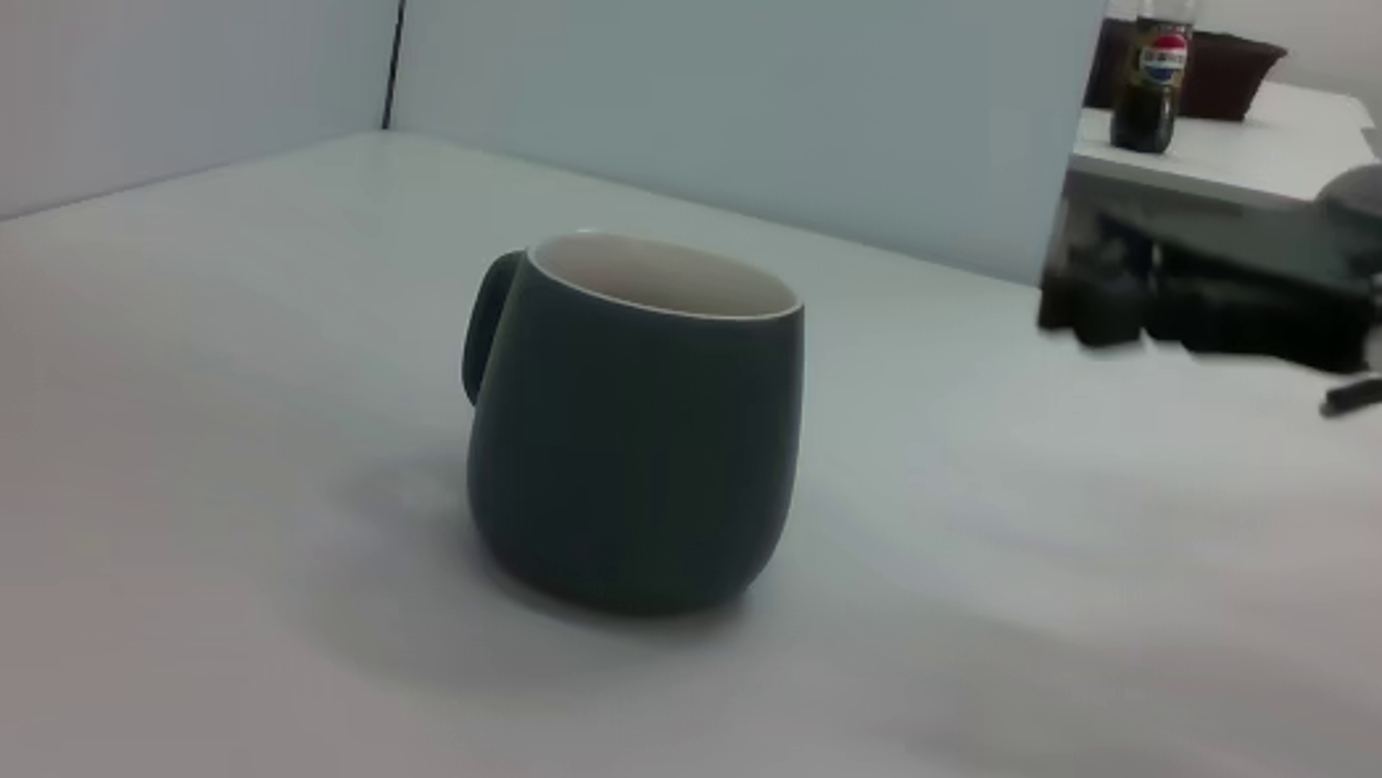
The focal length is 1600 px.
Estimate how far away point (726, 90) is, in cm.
91.2
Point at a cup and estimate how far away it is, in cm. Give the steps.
Position in the image: (639, 420)
Edges: (473, 408), (798, 445)
Size in pixels = √((798 - 473)² + (445 - 408)²) = 327 px
True size ≈ 9.3 cm
Distance = focal length · true size / size in pixels = 1600 · 9.3 / 327 = 45.5 cm
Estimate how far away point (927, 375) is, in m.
0.679
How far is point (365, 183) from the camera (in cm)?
86.4
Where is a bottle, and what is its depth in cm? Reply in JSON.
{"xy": [1151, 77], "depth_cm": 167.8}
